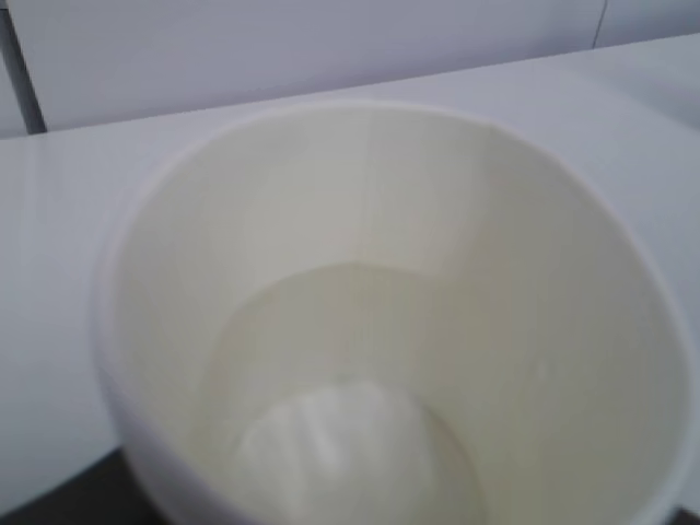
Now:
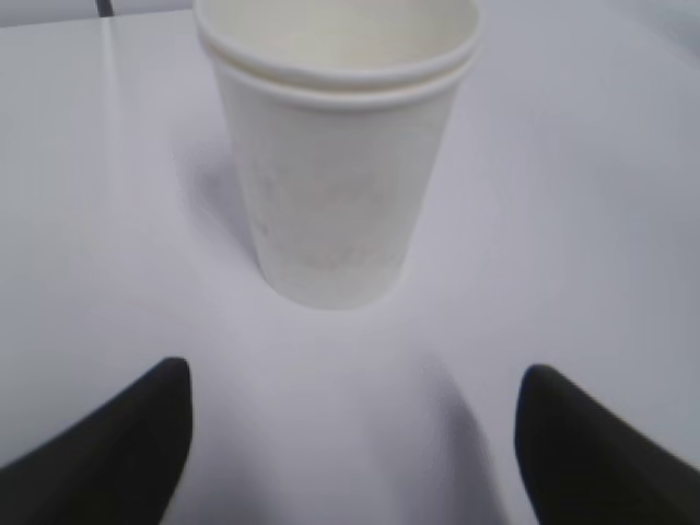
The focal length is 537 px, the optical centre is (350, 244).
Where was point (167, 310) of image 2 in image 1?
out of view
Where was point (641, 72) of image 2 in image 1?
[696, 178]
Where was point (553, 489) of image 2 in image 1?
on the gripper
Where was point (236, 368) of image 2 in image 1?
out of view
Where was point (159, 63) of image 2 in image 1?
[96, 200]
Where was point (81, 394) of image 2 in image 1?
out of view
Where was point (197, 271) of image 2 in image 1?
out of view
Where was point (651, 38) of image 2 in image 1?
[690, 131]
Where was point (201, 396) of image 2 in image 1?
out of view
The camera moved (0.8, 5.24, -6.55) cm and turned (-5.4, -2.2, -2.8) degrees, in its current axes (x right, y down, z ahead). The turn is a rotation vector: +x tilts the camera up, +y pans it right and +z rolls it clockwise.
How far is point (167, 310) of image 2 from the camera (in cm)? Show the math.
Match in image 1: out of view, so can't triangulate
Depth ≈ 16.8 cm
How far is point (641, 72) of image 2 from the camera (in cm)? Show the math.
Match in image 1: (696, 178)
Lens distortion: small
Corrected for the turn = (696, 178) rotated by (5.4, 2.2, 2.8) degrees = (736, 142)
Shift in x = 736 − 641 = 95 px
Pixels from centre = 736 − 350 = 386 px
Depth = (focal length × move right − pixels from centre × move ahead) ÷ shift = (537 × 0.8 − 386 × (-6.55)) ÷ 95 = (429.6 − (-2528.3)) ÷ 95 = 2957.9 ÷ 95 = 31.1 cm
